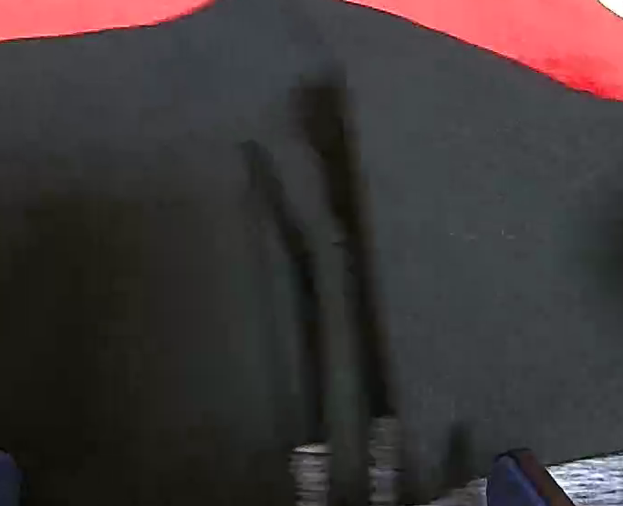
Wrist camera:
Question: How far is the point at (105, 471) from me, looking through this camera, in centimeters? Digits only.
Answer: 11.9

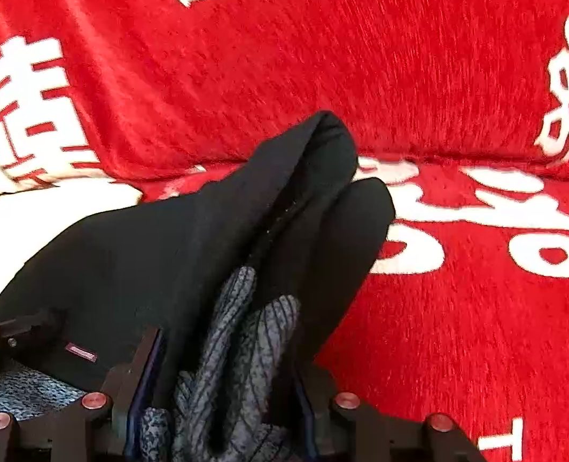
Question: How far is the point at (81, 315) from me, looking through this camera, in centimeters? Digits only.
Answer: 17.2

